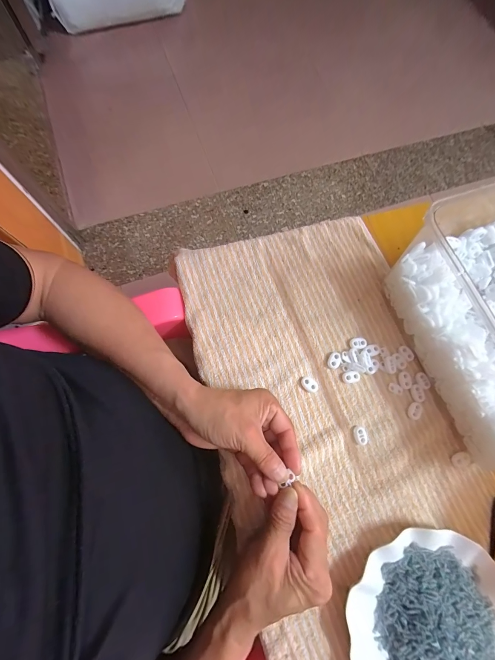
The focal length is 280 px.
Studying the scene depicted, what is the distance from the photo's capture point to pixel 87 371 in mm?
271

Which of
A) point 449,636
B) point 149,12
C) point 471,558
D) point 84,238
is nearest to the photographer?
point 449,636

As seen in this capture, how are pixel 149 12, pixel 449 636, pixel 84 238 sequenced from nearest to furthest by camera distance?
1. pixel 449 636
2. pixel 84 238
3. pixel 149 12

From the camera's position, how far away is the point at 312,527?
0.249 m

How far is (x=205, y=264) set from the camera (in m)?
0.385

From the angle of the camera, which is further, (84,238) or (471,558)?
(84,238)

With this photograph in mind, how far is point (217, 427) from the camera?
0.840 feet

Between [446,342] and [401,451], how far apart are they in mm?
141

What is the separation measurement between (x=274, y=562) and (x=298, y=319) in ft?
0.842

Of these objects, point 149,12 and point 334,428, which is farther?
point 149,12

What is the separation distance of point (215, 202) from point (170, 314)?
779mm

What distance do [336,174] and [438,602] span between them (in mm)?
1204

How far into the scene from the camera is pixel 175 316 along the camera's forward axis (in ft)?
1.197

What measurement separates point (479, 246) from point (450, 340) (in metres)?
0.128

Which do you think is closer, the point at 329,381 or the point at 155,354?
the point at 155,354

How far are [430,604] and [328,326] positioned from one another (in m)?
0.305

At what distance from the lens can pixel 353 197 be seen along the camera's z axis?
1.076 metres

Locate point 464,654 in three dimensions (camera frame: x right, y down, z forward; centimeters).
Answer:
(21.1, 31.6, 26.9)

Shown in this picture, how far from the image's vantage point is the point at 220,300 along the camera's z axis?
37.5cm

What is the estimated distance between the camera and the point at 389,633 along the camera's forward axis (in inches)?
11.08

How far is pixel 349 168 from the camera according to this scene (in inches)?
42.76

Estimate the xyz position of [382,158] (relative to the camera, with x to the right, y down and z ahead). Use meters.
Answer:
(0.543, -0.691, 1.112)

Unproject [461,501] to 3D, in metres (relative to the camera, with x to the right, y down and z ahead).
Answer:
(0.255, 0.204, 0.328)
